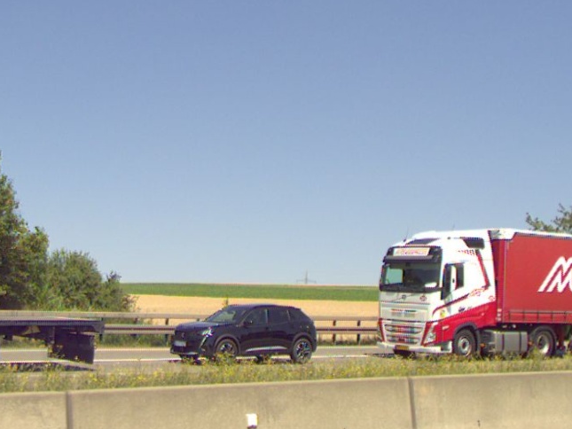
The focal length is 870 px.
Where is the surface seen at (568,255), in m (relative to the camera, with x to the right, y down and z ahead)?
(9.11, 1.41, 31.59)

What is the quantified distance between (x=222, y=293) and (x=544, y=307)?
3914 centimetres

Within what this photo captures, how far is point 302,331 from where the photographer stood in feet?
79.9

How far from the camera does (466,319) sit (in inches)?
1122

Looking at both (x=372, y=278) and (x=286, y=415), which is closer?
(x=286, y=415)

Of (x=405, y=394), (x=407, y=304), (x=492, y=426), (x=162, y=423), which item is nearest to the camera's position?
(x=162, y=423)

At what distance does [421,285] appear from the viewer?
2739cm

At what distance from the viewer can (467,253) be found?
2835 centimetres

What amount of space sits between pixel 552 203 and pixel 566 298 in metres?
34.6

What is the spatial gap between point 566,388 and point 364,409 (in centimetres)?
304

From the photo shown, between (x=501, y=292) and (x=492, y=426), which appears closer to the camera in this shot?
(x=492, y=426)

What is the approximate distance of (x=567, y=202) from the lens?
6396 centimetres

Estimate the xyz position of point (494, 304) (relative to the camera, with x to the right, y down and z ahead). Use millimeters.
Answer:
(6325, 2778, 29121)

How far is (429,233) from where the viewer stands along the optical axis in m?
28.0

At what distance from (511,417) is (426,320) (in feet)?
59.9

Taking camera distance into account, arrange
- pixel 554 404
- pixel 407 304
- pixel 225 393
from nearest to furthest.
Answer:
pixel 225 393 → pixel 554 404 → pixel 407 304

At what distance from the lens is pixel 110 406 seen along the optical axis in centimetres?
609

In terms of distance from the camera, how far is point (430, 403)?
27.4ft

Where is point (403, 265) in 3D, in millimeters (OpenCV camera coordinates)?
(3706, 1638, 29903)

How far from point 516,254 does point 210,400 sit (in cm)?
2439

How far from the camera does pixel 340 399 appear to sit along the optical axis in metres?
7.63

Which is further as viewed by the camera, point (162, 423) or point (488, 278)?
point (488, 278)

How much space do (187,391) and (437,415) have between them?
9.31 ft
